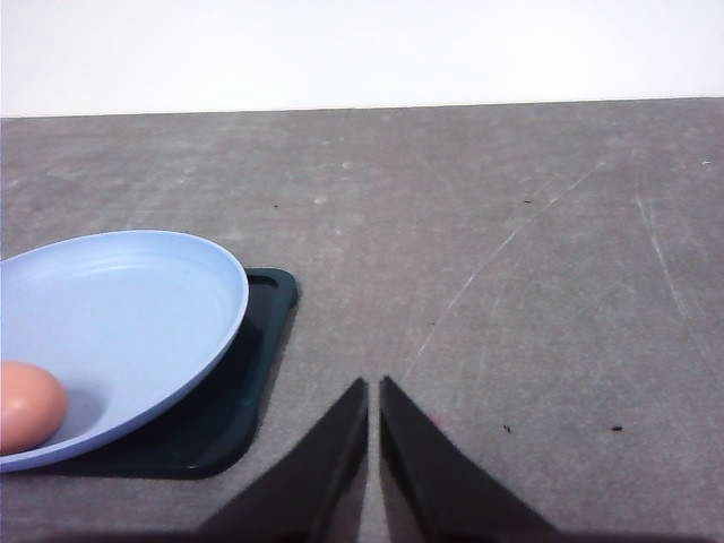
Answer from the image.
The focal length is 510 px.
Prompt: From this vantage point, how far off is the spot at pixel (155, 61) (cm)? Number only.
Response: 69.3

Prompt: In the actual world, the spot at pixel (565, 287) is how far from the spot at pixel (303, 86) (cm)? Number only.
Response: 49.2

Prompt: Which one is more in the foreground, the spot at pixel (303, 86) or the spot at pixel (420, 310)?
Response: spot at pixel (420, 310)

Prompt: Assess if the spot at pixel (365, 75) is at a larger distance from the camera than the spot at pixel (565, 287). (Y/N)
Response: Y.

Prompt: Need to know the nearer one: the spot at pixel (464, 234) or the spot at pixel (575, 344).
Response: spot at pixel (575, 344)

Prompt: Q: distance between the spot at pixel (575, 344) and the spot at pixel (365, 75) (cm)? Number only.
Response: 50.7

